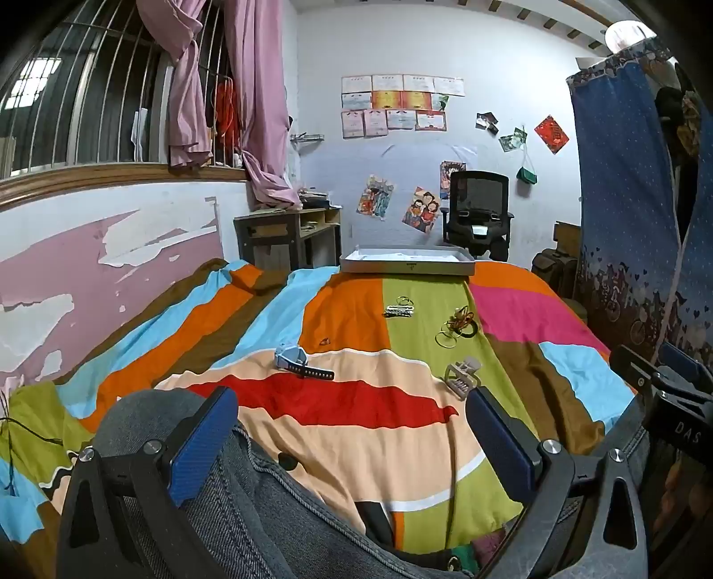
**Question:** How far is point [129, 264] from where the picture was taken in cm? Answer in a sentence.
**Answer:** I'd say 71.7 cm.

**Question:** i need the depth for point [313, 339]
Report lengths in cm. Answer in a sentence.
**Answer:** That's 56.9 cm.

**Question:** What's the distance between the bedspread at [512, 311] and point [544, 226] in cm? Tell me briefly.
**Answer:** Around 237.8 cm.

